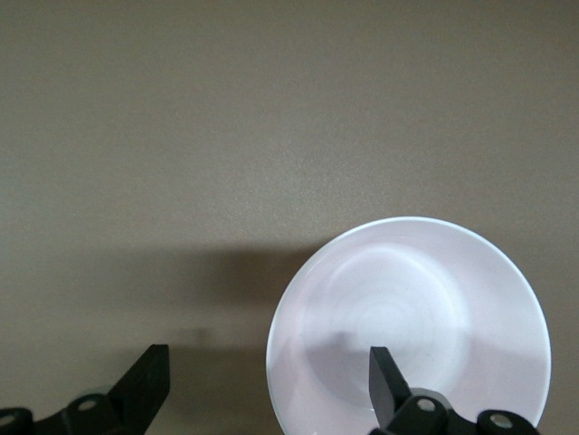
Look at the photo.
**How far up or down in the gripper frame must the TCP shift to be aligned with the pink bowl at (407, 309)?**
1.4 cm up

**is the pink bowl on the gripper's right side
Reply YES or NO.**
YES

